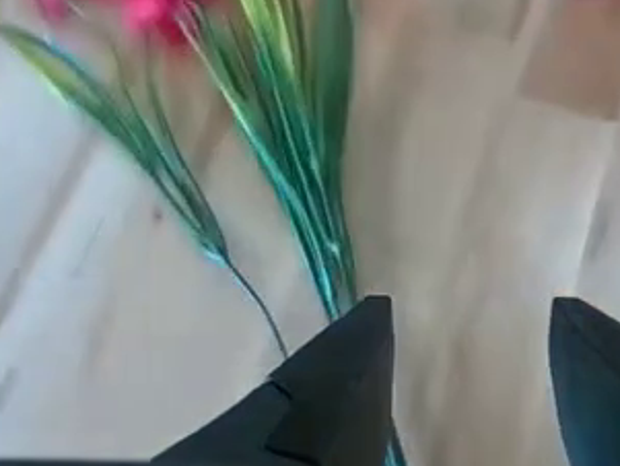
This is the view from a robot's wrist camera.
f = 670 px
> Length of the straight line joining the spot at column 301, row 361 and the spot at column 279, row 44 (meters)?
0.181 meters.
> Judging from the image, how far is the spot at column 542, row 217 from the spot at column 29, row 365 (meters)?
0.178 meters.
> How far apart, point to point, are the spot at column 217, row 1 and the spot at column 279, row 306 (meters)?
0.120 meters.
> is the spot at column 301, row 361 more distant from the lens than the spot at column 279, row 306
No.
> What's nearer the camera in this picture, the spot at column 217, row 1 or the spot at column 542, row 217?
The spot at column 542, row 217.
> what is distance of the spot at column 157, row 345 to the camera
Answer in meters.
0.231 meters.
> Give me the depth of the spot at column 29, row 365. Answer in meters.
0.237 meters.
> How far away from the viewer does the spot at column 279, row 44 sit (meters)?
0.241 meters.
